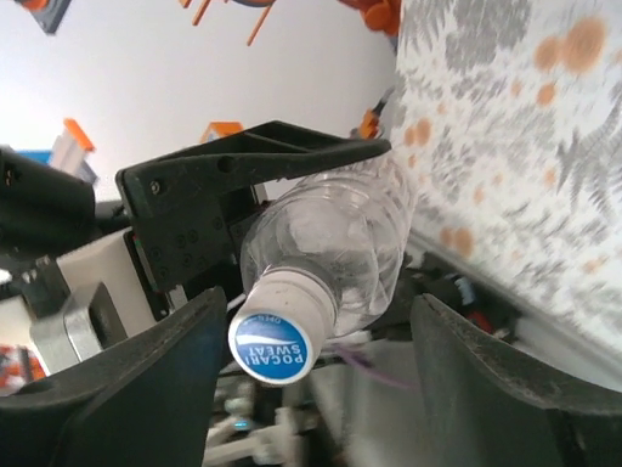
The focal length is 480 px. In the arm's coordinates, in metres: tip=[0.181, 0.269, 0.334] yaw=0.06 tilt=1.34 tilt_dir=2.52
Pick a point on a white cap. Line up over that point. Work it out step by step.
White cap: pixel (273, 341)
Where the gripper would land: (317, 300)
Offset right in the image ≈ 0.000 m
Offset up in the image ≈ -0.012 m
Image right, in the arm's axes = (cos(yaw), sin(yaw)) = (cos(0.06), sin(0.06)) = (0.998, 0.060)
Image up, in the arm's axes = (-sin(yaw), cos(yaw)) = (-0.060, 0.998)
Move = offset right × image right + offset up × image up = 0.000 × (0.998, 0.060) + (-0.012) × (-0.060, 0.998) = (0.001, -0.012) m
New position = tip + move = (0.181, 0.269) + (0.001, -0.012) = (0.182, 0.257) m
Length of the move = √(0.001² + (-0.012)²) = 0.012 m
Already lined up (within 0.02 m)? 0.012 < 0.02, so yes
